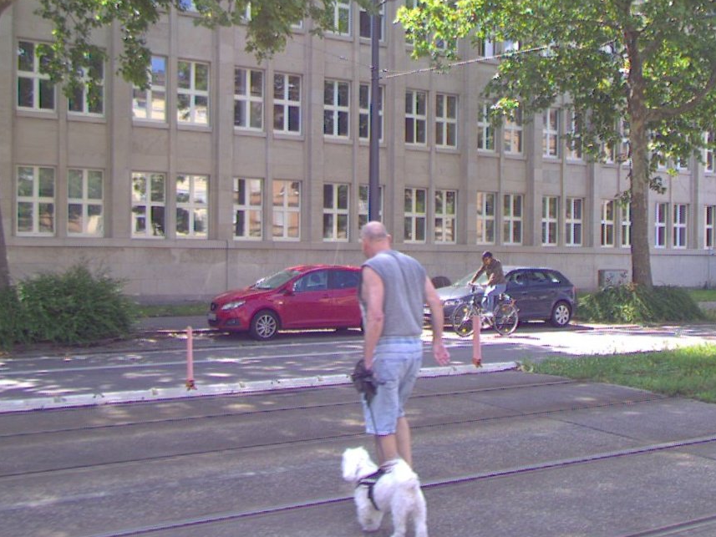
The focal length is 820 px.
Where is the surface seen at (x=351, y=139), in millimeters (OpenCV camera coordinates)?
(-242, -4369, 29087)

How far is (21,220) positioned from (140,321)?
30.0ft

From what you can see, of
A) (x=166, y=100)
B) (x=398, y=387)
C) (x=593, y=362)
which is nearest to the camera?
(x=398, y=387)

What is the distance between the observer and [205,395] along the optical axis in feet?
28.1

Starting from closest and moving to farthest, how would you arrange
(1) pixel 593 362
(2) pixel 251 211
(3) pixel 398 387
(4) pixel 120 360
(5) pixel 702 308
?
1. (3) pixel 398 387
2. (1) pixel 593 362
3. (4) pixel 120 360
4. (5) pixel 702 308
5. (2) pixel 251 211

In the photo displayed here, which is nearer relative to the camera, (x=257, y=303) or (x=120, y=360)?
(x=120, y=360)

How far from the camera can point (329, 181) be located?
28.9 meters

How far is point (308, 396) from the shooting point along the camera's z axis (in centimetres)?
848

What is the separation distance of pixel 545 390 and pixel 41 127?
19669mm

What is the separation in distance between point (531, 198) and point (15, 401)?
2714 cm

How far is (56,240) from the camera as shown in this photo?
2391cm

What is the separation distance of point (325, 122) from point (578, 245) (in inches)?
458

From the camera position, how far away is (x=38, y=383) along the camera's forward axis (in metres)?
9.51

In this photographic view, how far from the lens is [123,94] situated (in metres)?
24.9

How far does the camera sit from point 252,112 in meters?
27.9

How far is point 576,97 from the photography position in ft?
97.4

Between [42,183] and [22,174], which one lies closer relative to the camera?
[22,174]

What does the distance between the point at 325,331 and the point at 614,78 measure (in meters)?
14.6

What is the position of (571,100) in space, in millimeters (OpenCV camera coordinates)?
(7825, -5904, 29954)

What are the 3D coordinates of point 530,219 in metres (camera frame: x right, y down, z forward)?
(6.97, -1.89, 32.98)

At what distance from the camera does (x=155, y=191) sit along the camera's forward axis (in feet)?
103

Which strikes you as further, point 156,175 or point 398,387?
point 156,175

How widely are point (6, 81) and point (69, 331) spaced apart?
1178cm
